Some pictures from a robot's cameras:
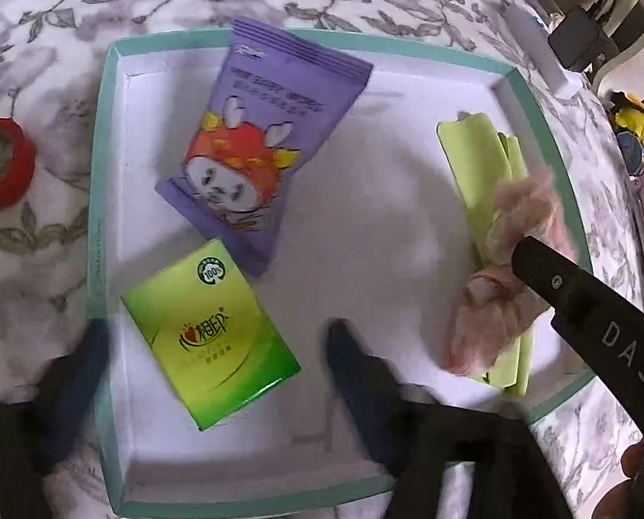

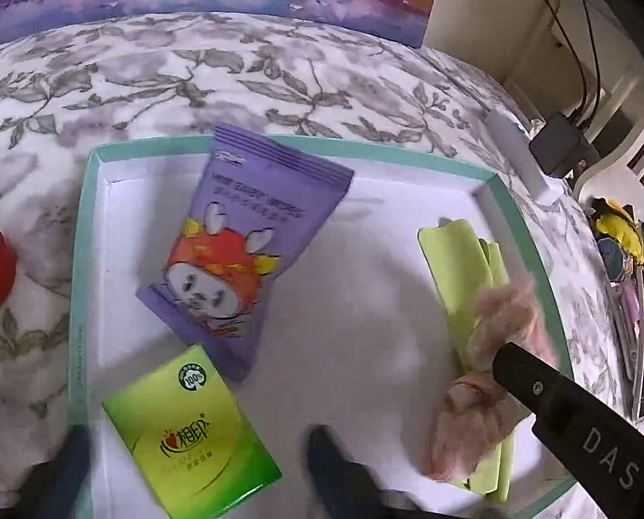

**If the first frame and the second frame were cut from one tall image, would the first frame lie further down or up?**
Down.

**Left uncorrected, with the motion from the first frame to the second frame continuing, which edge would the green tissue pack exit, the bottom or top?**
Bottom.

